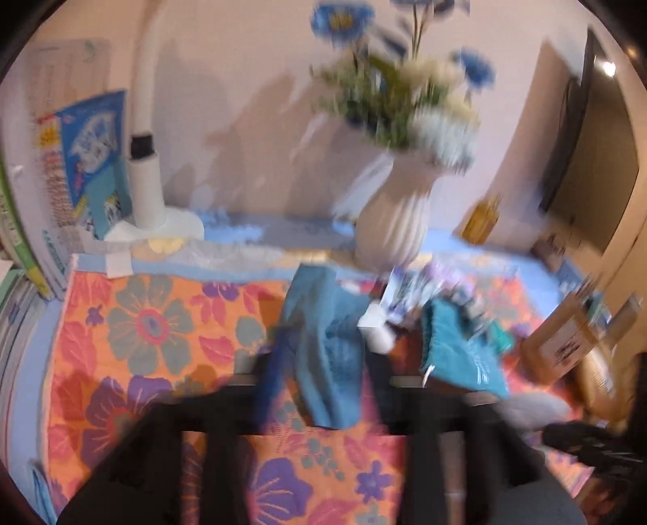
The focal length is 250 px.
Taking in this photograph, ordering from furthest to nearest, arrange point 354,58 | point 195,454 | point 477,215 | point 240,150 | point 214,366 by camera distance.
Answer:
point 477,215 → point 240,150 → point 354,58 → point 214,366 → point 195,454

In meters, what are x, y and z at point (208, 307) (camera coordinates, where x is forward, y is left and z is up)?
(0.216, 0.106, -0.035)

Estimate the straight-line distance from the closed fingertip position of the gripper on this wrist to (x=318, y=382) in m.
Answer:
0.061

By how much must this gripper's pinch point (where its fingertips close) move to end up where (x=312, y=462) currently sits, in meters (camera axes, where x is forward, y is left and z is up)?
(0.011, 0.006, -0.105)

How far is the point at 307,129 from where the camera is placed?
0.300 meters

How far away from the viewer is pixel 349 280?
0.973ft

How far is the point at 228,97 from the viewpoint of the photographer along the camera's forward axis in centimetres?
24.8

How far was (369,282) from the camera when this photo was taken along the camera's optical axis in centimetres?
30.1

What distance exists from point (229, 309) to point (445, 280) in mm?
265

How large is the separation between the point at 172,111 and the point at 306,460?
0.409 meters

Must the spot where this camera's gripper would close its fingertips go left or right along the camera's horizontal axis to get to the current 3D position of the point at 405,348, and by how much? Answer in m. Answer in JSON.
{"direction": "right", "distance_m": 0.088}

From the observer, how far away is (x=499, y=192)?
1.366 feet

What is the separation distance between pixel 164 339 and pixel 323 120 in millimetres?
322

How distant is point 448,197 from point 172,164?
47.4 centimetres

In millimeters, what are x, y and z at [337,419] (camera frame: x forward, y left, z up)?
(160, -12, -110)

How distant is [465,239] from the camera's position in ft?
1.576

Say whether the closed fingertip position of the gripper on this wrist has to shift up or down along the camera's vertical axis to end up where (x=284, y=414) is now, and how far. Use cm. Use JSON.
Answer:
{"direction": "down", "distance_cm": 7.6}

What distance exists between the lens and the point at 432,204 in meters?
0.421

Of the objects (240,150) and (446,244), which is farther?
(446,244)

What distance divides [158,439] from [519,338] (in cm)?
42.4

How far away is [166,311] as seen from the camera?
0.198 m

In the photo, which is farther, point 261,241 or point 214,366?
point 261,241

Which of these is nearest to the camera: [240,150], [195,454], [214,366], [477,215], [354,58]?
[195,454]

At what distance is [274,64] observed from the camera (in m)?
0.227

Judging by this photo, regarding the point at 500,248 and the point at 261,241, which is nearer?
the point at 261,241

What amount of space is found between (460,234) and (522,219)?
226 millimetres

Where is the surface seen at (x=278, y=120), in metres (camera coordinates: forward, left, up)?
(0.285, 0.058, 0.200)
